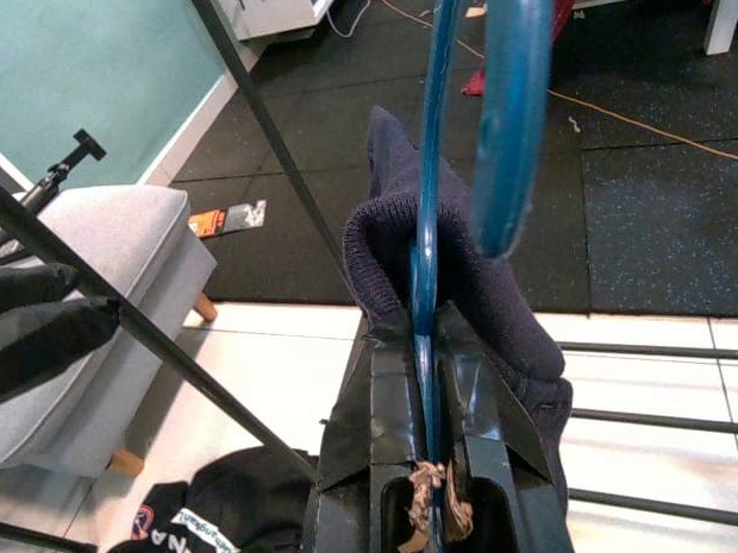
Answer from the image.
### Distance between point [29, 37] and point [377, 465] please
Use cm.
About 135.3 cm

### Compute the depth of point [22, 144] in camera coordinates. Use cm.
About 104.6 cm

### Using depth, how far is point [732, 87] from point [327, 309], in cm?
About 97.9 cm

